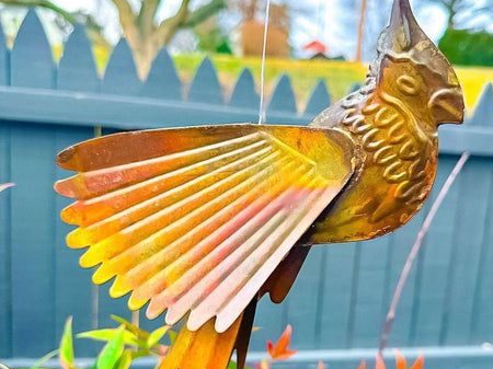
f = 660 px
> how far between the tail feather seen at (196, 362) and the hanging metal bird ornament seen at (256, 202)
Give it in centimetres. Round it.
9 cm
